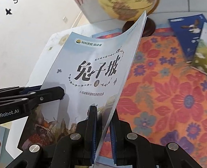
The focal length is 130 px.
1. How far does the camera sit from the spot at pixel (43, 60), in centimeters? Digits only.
69.6
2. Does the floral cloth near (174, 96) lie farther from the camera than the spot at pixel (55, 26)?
No.
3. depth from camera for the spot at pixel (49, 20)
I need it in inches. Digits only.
65.9
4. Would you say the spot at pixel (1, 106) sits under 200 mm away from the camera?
Yes.
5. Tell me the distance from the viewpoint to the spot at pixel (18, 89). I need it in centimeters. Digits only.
17.9
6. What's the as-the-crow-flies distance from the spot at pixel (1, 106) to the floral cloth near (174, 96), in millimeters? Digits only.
360
